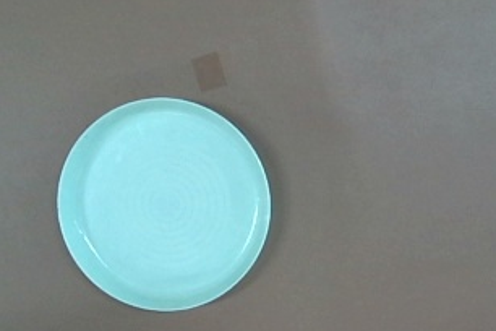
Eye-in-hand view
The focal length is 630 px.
width (the plate at (x=162, y=192)) (millimeters) ... 187
distance camera to the plate at (x=162, y=192) (millimeters) ... 557
